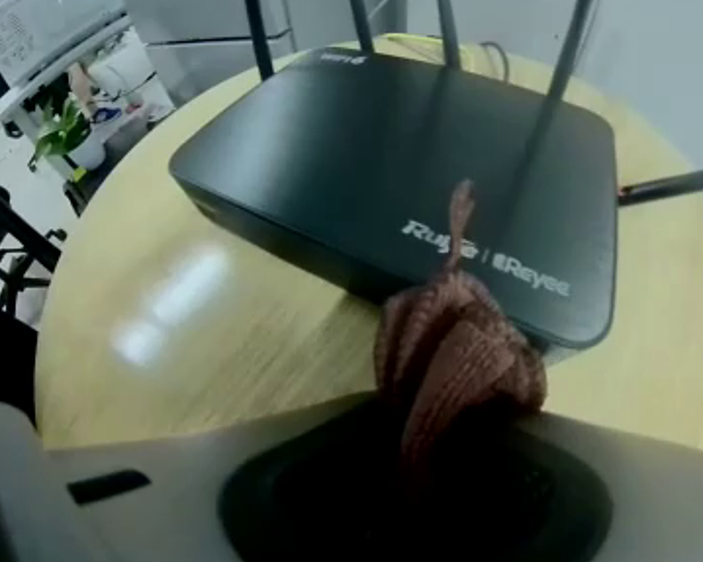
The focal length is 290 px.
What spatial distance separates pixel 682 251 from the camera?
13.0 cm

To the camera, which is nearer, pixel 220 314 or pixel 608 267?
pixel 608 267

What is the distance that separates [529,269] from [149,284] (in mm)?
210

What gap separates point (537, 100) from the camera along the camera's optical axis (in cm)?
14.8

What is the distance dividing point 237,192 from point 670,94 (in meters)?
0.668

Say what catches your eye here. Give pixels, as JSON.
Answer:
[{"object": "bunched reddish cloth", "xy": [459, 337]}]

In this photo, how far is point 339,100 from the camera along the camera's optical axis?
17.0 centimetres

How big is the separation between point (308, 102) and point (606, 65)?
55.9 centimetres

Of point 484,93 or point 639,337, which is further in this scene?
point 484,93

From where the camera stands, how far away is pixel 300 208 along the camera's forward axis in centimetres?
13.3

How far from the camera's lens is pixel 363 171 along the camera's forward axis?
5.41 inches

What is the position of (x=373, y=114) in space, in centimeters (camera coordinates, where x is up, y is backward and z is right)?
(9.8, -15.9, 1.0)

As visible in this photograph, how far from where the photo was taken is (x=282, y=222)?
13.1cm

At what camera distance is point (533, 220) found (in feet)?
0.360

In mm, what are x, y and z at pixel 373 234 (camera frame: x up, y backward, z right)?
(19, -120, 9)

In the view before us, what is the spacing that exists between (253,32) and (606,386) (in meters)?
0.329

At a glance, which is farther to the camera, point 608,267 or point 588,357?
point 588,357

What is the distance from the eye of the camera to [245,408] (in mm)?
135
